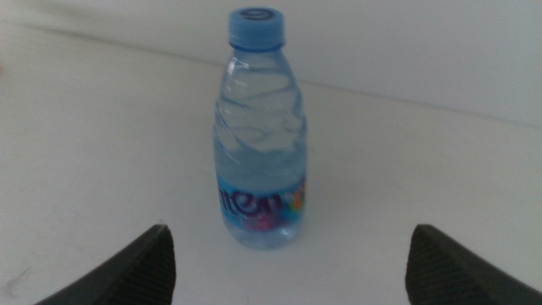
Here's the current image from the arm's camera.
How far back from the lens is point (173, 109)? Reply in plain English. The picture puts point (173, 109) at a depth of 46.1cm.
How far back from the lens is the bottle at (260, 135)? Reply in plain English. The picture puts the bottle at (260, 135) at a depth of 23.7cm.
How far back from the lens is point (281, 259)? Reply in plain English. The picture puts point (281, 259) at a depth of 28.4cm.
